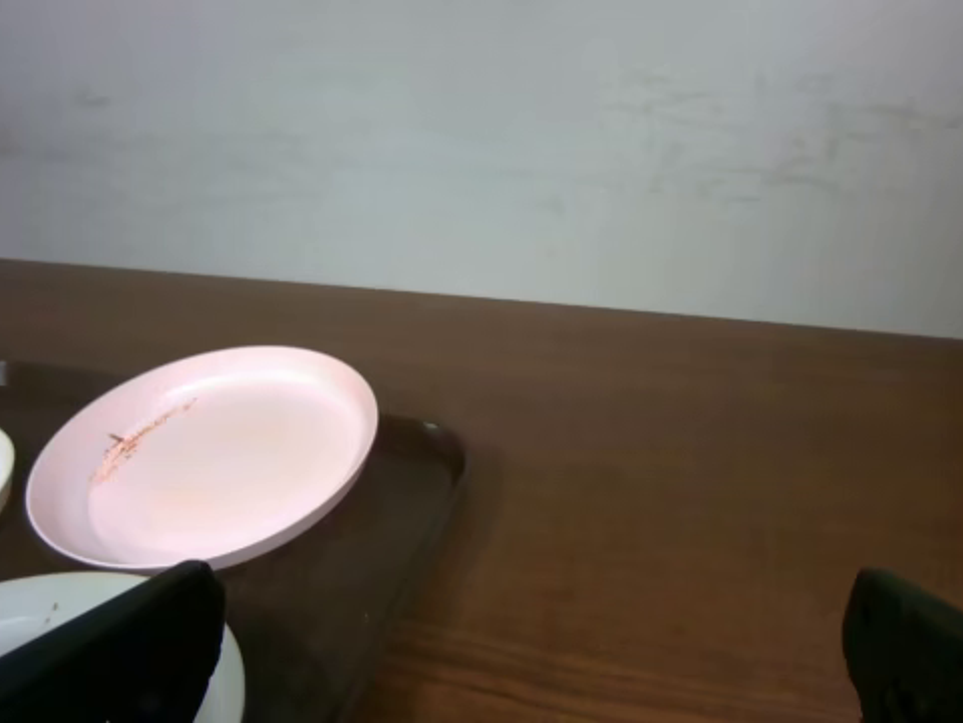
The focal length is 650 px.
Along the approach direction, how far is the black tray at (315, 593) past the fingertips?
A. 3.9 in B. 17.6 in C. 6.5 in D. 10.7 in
C
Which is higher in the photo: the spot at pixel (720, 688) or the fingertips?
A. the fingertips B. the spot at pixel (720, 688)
A
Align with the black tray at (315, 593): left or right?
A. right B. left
B
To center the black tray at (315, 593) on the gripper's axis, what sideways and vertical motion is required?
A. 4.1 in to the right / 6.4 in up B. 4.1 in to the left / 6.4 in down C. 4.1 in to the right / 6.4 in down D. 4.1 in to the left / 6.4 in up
B
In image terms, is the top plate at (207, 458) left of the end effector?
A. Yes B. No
A
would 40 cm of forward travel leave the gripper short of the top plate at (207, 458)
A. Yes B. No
B
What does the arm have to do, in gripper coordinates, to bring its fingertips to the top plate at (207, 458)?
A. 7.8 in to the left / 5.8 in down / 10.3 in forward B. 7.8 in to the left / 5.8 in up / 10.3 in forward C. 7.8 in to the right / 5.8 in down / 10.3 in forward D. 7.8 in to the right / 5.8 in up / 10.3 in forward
A
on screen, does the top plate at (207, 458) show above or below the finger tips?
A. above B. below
A
